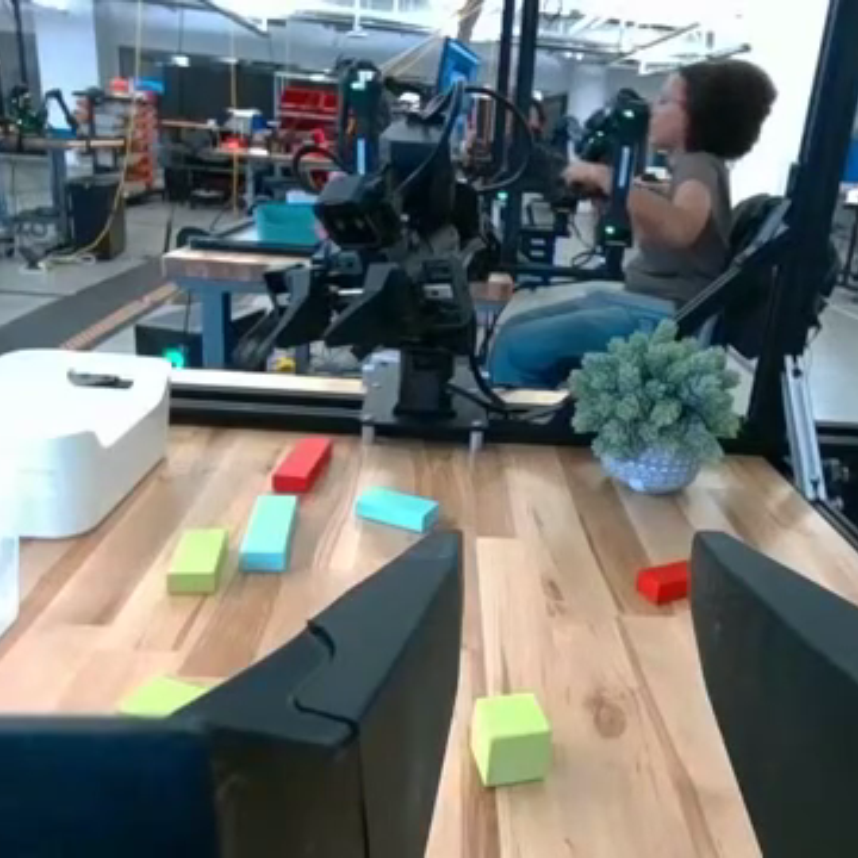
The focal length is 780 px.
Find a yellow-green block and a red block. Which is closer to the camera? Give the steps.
Yellow-green block: pixel (511, 730), depth ≈ 35.8 cm
Red block: pixel (301, 468), depth ≈ 64.6 cm
Compare the depths: 35.8 < 64.6
Closer to the camera: yellow-green block
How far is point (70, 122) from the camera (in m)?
4.390
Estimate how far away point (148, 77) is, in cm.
427.9
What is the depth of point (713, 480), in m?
0.735
